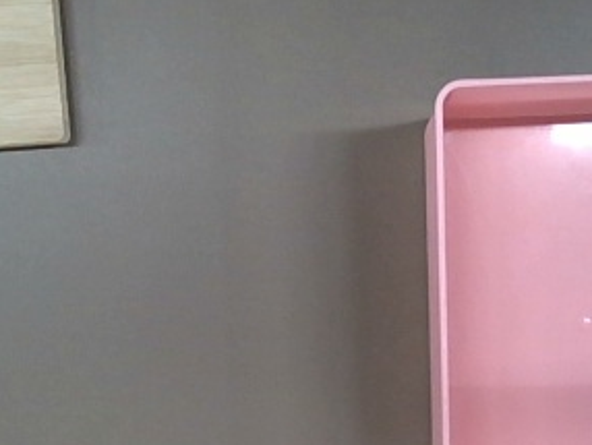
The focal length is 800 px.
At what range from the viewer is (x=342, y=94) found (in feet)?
1.88

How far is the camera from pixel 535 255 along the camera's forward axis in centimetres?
57.3

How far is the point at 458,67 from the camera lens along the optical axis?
57.3 centimetres

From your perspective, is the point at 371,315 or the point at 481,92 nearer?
the point at 481,92

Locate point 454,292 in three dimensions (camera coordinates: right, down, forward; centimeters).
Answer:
(11.3, 5.1, 57.4)

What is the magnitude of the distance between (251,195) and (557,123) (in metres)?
0.22

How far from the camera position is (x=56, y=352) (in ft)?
1.89

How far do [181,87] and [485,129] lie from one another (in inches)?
8.43

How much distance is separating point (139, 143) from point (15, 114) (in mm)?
86

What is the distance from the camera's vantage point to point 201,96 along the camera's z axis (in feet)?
1.88

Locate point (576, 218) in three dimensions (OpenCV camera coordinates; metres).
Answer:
(0.199, -0.002, 0.573)

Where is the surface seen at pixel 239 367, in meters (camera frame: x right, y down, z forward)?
(-0.041, 0.106, 0.576)

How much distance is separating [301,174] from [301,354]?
12.9 cm

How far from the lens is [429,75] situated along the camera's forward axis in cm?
57.3

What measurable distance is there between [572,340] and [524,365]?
0.127ft

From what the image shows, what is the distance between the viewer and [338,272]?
22.64 inches

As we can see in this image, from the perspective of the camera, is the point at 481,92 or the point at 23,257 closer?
the point at 481,92

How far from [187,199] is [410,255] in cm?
16.4

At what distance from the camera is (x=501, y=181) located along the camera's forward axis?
0.57 m

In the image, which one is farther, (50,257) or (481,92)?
(50,257)

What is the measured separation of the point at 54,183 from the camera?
575mm
